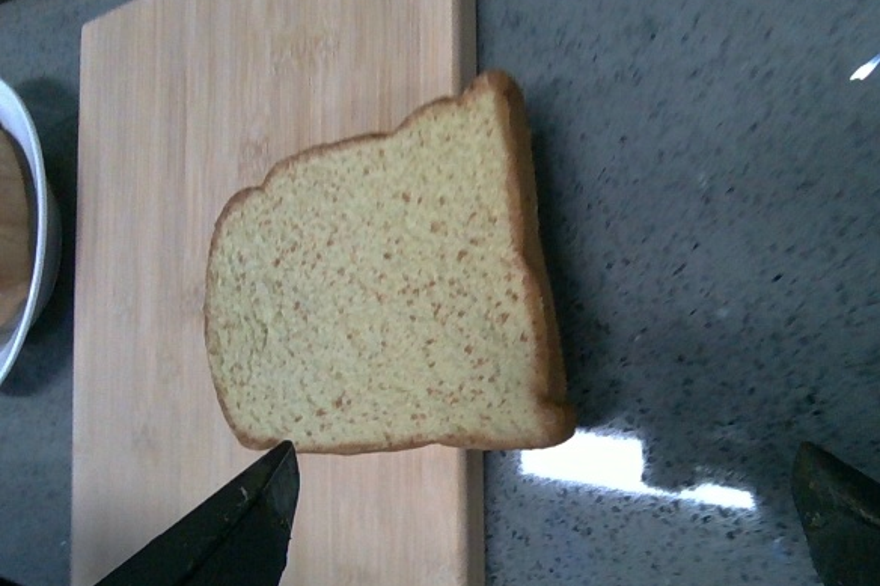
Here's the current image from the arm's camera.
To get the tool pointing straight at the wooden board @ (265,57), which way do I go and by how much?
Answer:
left: 10.2 cm and up: 4.1 cm
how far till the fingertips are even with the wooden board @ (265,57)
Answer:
20.3 cm
